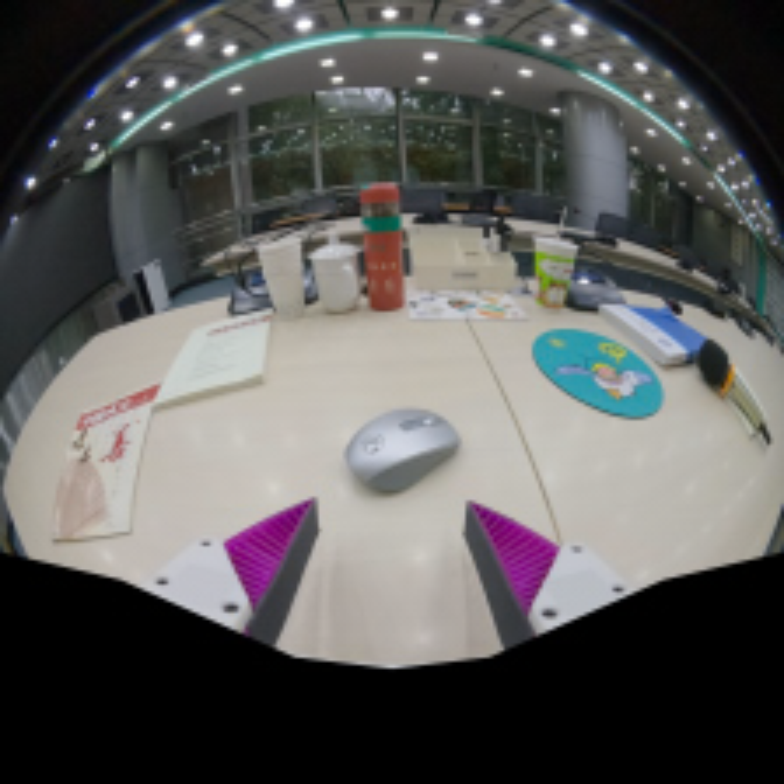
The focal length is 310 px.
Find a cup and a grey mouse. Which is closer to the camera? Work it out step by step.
Cup: at (281, 264), depth ≈ 46.2 cm
Grey mouse: at (397, 446), depth ≈ 23.6 cm
Comparison: 23.6 < 46.2
Closer to the camera: grey mouse
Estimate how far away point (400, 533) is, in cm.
20.8
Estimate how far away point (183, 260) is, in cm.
412.9
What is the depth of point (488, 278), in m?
0.585
